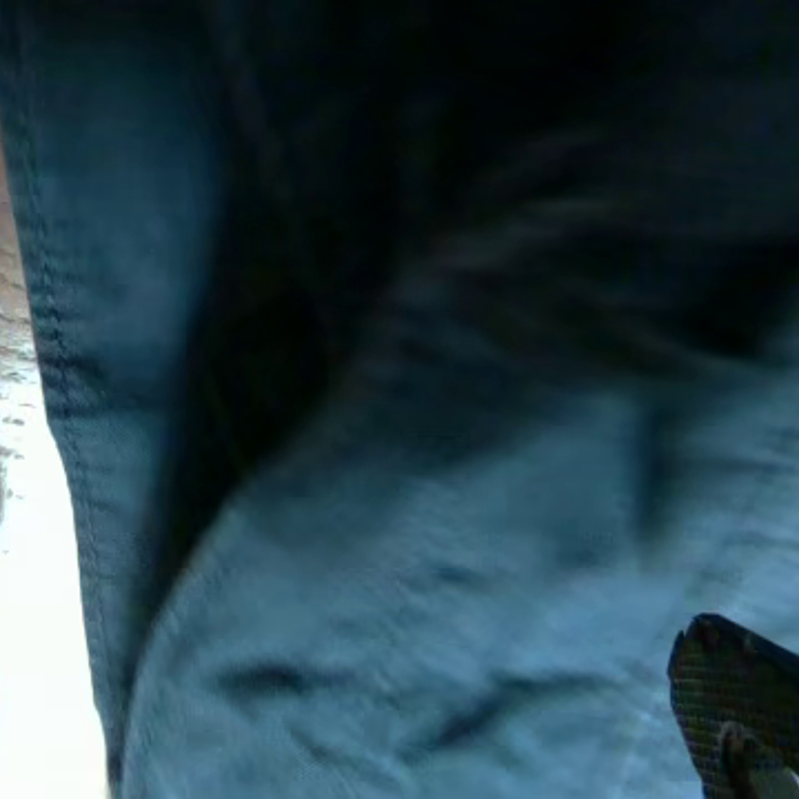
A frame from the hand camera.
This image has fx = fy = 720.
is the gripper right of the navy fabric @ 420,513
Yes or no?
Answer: no
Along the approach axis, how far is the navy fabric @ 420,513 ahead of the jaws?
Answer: Approximately 3.7 cm.
